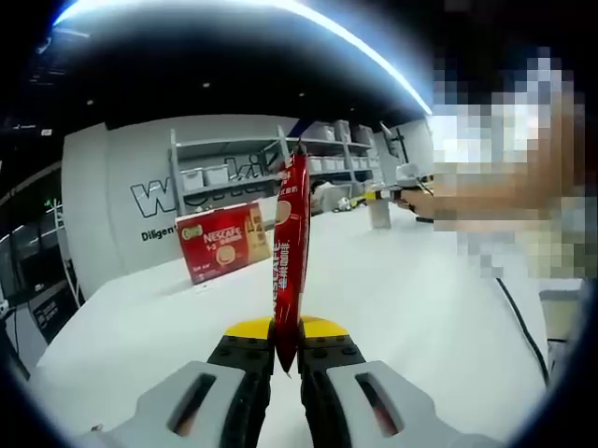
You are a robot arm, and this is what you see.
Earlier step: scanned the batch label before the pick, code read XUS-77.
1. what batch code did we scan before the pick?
XUS-77
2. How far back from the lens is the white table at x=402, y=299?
~220 mm
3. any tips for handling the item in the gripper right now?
Grip it lightly and avoid squeezing or twisting, so the thin packet doesn't burst.
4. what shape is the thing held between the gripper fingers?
Long, thin stick
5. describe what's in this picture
A gripper with yellow fingertips holds up a red Nescafe coffee stick over a white table, with a red Nescafe box, shelves of bins and a partly pixelated person behind it.
